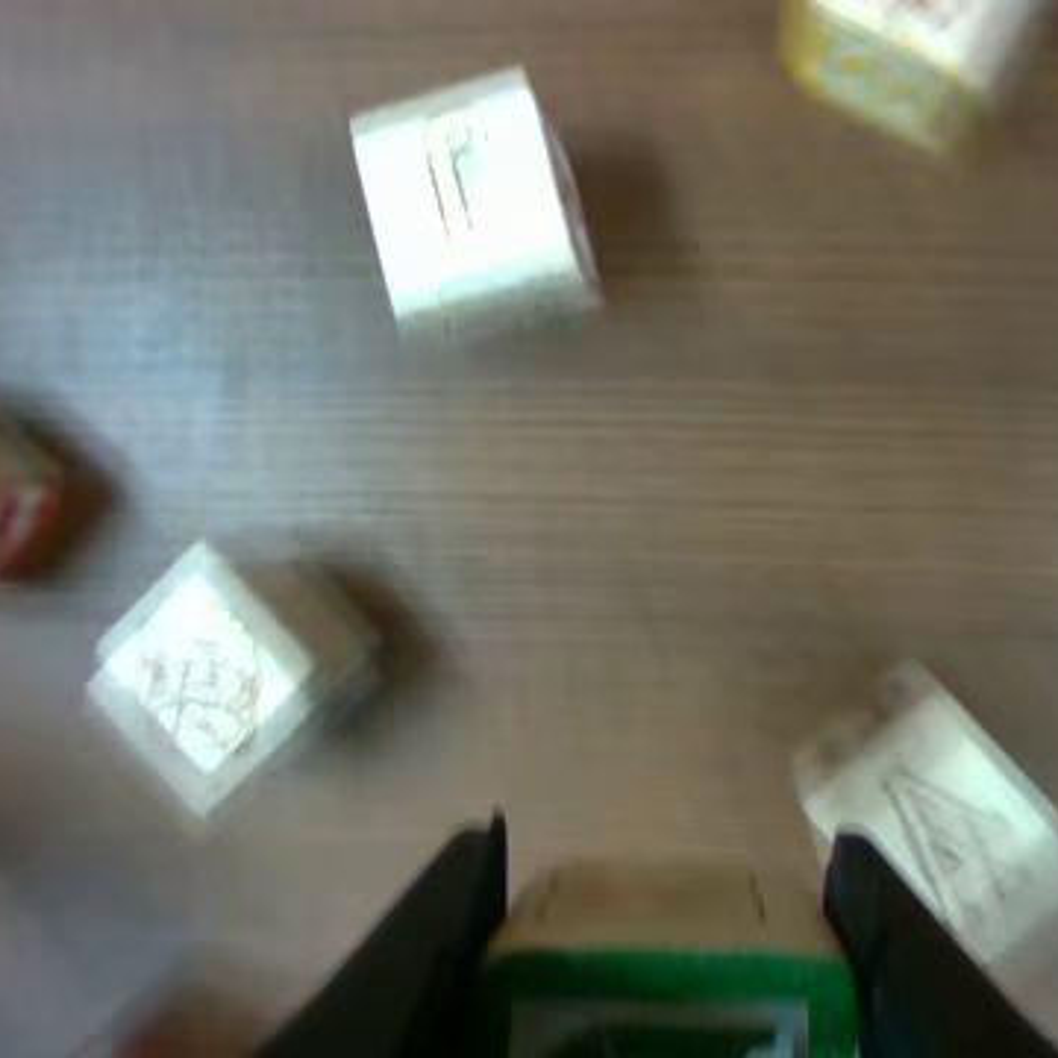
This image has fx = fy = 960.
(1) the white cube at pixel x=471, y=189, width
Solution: 3.3 centimeters.
